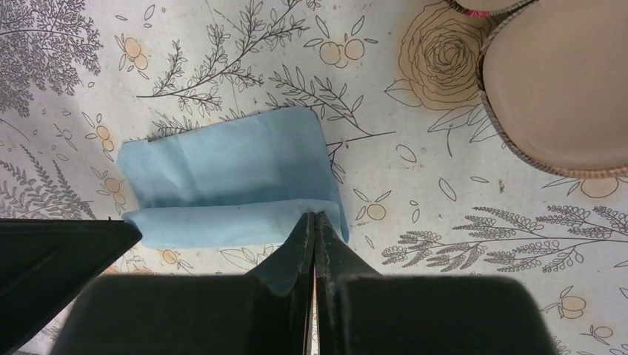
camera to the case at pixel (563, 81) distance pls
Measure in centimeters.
11.4 centimeters.

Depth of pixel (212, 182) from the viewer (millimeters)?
182 millimeters.

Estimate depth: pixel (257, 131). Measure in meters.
0.161 meters.

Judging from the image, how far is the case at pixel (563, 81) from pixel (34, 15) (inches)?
10.1 inches.

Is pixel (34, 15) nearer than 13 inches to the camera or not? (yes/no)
Yes.

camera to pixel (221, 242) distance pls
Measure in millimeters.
190 millimeters.

